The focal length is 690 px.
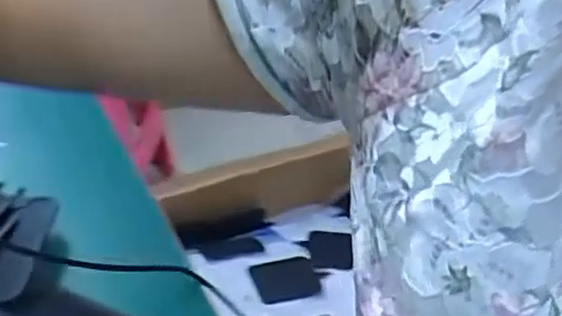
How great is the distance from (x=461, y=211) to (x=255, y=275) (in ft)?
2.883

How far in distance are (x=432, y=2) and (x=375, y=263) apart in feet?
0.247

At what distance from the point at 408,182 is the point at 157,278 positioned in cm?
27.1

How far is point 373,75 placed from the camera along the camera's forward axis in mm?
200

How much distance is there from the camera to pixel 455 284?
0.175 meters

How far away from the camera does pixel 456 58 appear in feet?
0.603

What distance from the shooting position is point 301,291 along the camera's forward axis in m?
1.023

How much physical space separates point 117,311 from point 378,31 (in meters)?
0.274

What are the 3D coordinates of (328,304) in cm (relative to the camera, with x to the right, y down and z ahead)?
(7.0, 21.6, 100.6)

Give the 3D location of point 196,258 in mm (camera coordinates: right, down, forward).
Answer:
(-128, 152, 1029)

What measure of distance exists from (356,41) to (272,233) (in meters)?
0.946

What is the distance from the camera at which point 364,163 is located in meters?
0.212

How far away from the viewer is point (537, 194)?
161 millimetres

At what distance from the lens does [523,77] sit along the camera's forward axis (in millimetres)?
156

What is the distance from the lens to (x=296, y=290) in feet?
3.358

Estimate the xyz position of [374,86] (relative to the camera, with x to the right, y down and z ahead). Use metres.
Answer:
(0.026, -0.020, 0.200)

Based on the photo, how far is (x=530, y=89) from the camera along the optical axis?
0.156 meters
